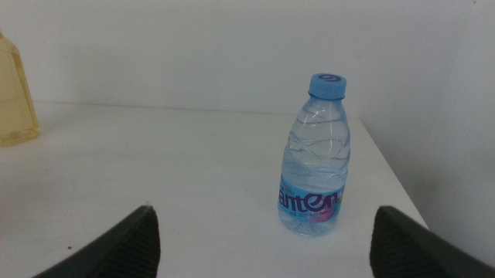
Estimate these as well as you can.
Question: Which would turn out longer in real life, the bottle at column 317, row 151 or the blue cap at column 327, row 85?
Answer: The bottle

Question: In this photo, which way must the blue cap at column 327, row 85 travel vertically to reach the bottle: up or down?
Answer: Down

